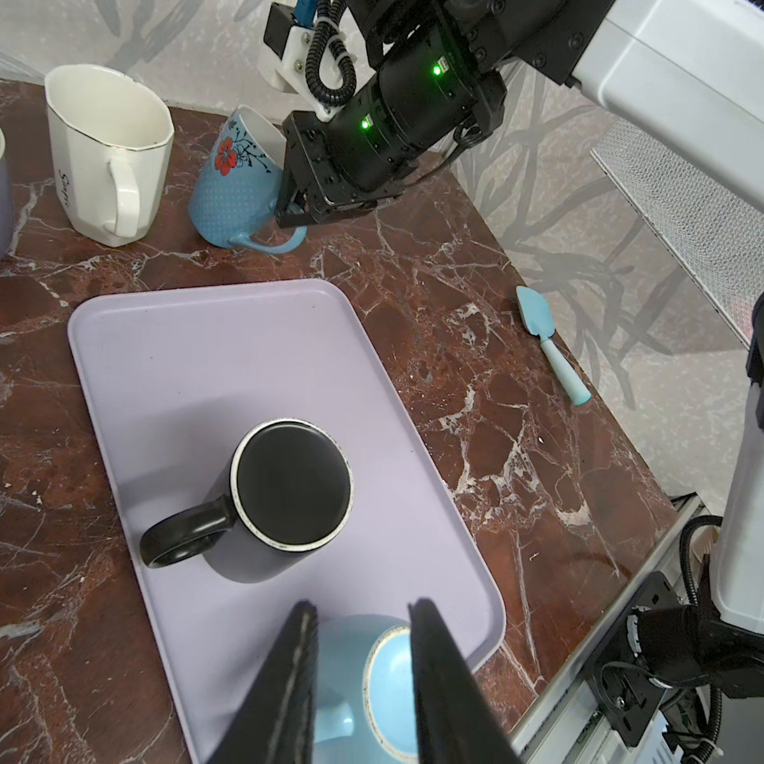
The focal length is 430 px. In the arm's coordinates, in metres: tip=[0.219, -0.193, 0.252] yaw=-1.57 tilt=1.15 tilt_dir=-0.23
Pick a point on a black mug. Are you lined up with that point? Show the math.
Black mug: at (279, 513)
Spot straight below the gripper: (182, 685)
Gap right in the image ≈ 0.023 m
Gap up in the image ≈ 0.074 m
Image right, in the arm's axes = (cos(yaw), sin(yaw)) = (cos(-1.57), sin(-1.57)) = (0.001, -1.000)
Image up, in the arm's axes = (-sin(yaw), cos(yaw)) = (1.000, 0.001)
Move = gap right · image right + gap up · image up = 0.023 · (0.001, -1.000) + 0.074 · (1.000, 0.001) = (0.074, -0.023) m
Goal = tip + move = (0.219, -0.193) + (0.074, -0.023) = (0.293, -0.216) m
Length of the move = √(0.074² + (-0.023)²) = 0.077 m
Lined up (within 0.02 m)? 0.077 ≥ 0.02, so no
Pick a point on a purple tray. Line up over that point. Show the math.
Purple tray: at (207, 361)
Spot straight below the gripper: (182, 685)
Gap right in the image ≈ -0.030 m (as if seen from straight overhead; perspective puts the point's pixel right of the landing spot)
Gap up in the image ≈ 0.223 m
Image right, in the arm's axes = (cos(yaw), sin(yaw)) = (cos(-1.57), sin(-1.57)) = (0.001, -1.000)
Image up, in the arm's axes = (-sin(yaw), cos(yaw)) = (1.000, 0.001)
Move = gap right · image right + gap up · image up = -0.030 · (0.001, -1.000) + 0.223 · (1.000, 0.001) = (0.223, 0.030) m
Goal = tip + move = (0.219, -0.193) + (0.223, 0.030) = (0.442, -0.163) m
Length of the move = √(0.223² + 0.030²) = 0.225 m
Already lined up (within 0.02 m)? 0.225 ≥ 0.02, so no
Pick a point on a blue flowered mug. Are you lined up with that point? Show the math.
Blue flowered mug: at (237, 189)
Spot straight below the gripper: (182, 685)
Gap right in the image ≈ -0.045 m (as if seen from straight overhead; perspective puts the point's pixel right of the landing spot)
Gap up in the image ≈ 0.338 m
Image right, in the arm's axes = (cos(yaw), sin(yaw)) = (cos(-1.57), sin(-1.57)) = (0.001, -1.000)
Image up, in the arm's axes = (-sin(yaw), cos(yaw)) = (1.000, 0.001)
Move = gap right · image right + gap up · image up = -0.045 · (0.001, -1.000) + 0.338 · (1.000, 0.001) = (0.338, 0.045) m
Goal = tip + move = (0.219, -0.193) + (0.338, 0.045) = (0.557, -0.148) m
Length of the move = √(0.338² + 0.045²) = 0.341 m
Lined up (within 0.02 m)? 0.341 ≥ 0.02, so no
